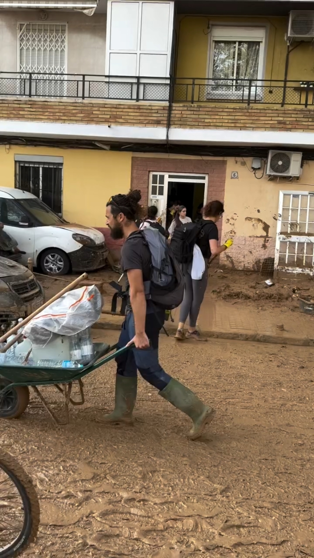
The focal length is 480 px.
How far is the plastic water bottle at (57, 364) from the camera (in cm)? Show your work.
Edge pixels: (37, 363), (82, 365)
True span: about 32.6 cm
Apparent span = sqrt((82 - 37)^2 + (365 - 363)^2) = 45 px
Depth = focal length * true span / apparent span = 480 * 32.6 / 45 = 347.7 cm
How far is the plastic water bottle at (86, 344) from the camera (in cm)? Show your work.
Edge pixels: (85, 329), (88, 363)
True span: about 25.4 cm
Apparent span = sqrt((88 - 85)^2 + (363 - 329)^2) = 34 px
Depth = focal length * true span / apparent span = 480 * 25.4 / 34 = 358.6 cm
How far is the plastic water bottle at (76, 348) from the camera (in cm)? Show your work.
Edge pixels: (74, 334), (77, 363)
True span: about 21.3 cm
Apparent span = sqrt((77 - 74)^2 + (363 - 334)^2) = 29 px
Depth = focal length * true span / apparent span = 480 * 21.3 / 29 = 352.6 cm
